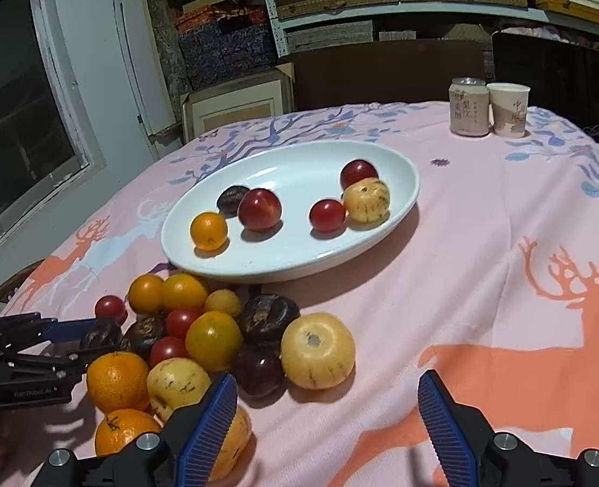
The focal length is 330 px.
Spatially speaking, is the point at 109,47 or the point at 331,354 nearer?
the point at 331,354

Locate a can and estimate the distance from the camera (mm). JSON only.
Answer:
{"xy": [469, 106], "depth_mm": 427}

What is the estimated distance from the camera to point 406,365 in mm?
157

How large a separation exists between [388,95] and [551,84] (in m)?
0.689

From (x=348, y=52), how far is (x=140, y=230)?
1.247 meters

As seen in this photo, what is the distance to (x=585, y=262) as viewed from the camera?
192mm

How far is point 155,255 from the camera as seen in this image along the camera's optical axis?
0.348 m

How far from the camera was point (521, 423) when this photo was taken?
120mm

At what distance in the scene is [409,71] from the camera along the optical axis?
1.200 meters

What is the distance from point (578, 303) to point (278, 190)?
1.068 ft

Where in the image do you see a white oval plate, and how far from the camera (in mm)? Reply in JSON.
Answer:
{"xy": [290, 173], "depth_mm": 413}

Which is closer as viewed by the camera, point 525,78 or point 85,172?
point 525,78

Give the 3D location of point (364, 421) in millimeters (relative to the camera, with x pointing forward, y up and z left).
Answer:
(135, -82, -29)

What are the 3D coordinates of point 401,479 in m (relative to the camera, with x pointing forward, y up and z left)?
(0.118, -0.107, -0.046)

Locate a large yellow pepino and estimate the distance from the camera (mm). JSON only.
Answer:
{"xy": [318, 351], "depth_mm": 162}

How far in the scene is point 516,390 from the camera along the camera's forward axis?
137 millimetres

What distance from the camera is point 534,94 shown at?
3.092ft

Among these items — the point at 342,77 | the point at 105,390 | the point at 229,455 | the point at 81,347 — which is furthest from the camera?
the point at 342,77

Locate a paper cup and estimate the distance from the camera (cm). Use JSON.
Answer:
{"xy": [508, 109], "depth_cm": 41.0}

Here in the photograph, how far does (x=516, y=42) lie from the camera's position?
2.863 feet

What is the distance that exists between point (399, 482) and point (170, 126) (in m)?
1.871
